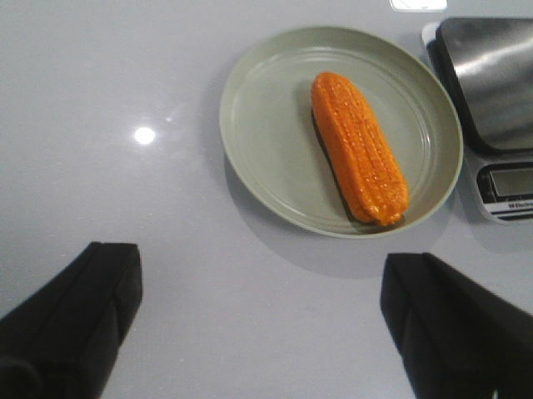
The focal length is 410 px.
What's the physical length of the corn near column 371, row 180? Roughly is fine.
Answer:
13cm
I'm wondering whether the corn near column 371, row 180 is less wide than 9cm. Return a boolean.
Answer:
true
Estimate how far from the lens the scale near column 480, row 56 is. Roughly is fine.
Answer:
36cm
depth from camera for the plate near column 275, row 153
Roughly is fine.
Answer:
33cm
